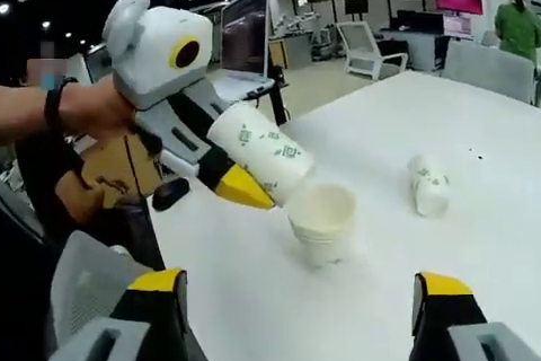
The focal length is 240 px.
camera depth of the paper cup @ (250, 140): 18.8 cm
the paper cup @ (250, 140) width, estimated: 4.2 cm
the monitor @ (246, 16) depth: 52.0 cm
